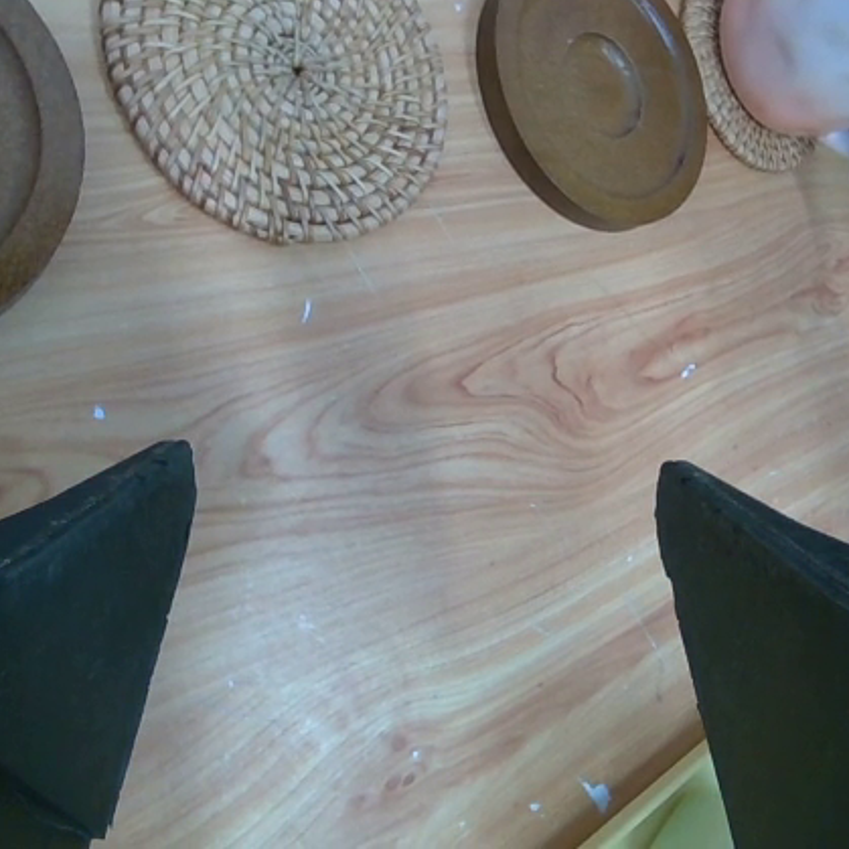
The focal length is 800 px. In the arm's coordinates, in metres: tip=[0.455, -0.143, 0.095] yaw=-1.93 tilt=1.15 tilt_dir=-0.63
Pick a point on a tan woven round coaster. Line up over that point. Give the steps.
Tan woven round coaster: pixel (276, 69)
Spot straight below the gripper: (269, 485)
Offset right in the picture ≈ -0.011 m
Offset up in the picture ≈ 0.118 m
Picture right, in the arm's axes = (cos(yaw), sin(yaw)) = (cos(-1.93), sin(-1.93)) = (-0.352, -0.936)
Picture up, in the arm's axes = (-sin(yaw), cos(yaw)) = (0.936, -0.352)
Move = offset right * picture right + offset up * picture up = -0.011 * (-0.352, -0.936) + 0.118 * (0.936, -0.352) = (0.114, -0.031) m
New position = tip + move = (0.455, -0.143) + (0.114, -0.031) = (0.569, -0.174) m
Length of the move = sqrt(0.114^2 + (-0.031)^2) = 0.118 m
Lined up before the move (within 0.02 m)? 0.118 >= 0.02, so no
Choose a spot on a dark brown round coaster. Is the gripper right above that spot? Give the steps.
Dark brown round coaster: pixel (590, 84)
Spot straight below the gripper: (269, 485)
Offset right in the picture ≈ 0.111 m
Offset up in the picture ≈ 0.155 m
Picture right, in the arm's axes = (cos(yaw), sin(yaw)) = (cos(-1.93), sin(-1.93)) = (-0.352, -0.936)
Picture up, in the arm's axes = (-sin(yaw), cos(yaw)) = (0.936, -0.352)
Move = offset right * picture right + offset up * picture up = 0.111 * (-0.352, -0.936) + 0.155 * (0.936, -0.352) = (0.106, -0.158) m
New position = tip + move = (0.455, -0.143) + (0.106, -0.158) = (0.561, -0.301) m
Length of the move = sqrt(0.106^2 + (-0.158)^2) = 0.190 m
Lined up (within 0.02 m)? 0.190 >= 0.02, so no
